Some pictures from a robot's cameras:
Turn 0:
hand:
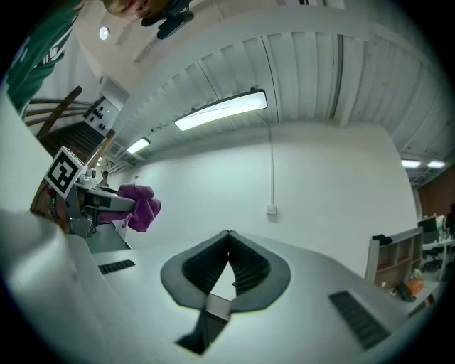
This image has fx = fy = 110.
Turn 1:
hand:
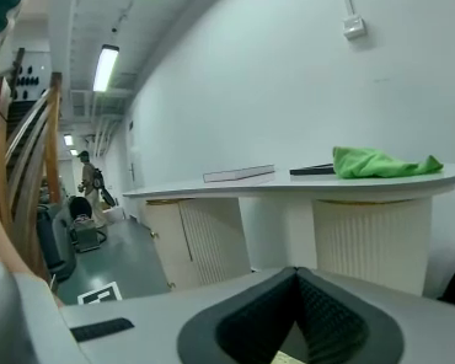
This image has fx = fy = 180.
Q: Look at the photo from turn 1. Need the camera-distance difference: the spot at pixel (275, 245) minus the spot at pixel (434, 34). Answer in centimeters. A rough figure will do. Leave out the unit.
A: 77
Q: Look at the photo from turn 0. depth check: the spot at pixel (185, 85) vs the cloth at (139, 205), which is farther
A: spot at pixel (185, 85)
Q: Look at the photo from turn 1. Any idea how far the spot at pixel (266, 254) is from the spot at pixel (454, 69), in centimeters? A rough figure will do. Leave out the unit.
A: 130
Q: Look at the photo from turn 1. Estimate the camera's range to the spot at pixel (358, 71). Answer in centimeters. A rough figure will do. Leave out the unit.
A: 53
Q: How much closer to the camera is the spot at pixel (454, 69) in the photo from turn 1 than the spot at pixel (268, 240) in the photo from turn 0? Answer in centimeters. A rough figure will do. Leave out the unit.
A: 59
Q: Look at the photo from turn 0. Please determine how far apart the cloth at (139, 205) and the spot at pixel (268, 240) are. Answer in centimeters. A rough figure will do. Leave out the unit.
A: 97
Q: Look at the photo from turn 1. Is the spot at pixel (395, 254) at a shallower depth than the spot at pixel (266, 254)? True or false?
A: True.
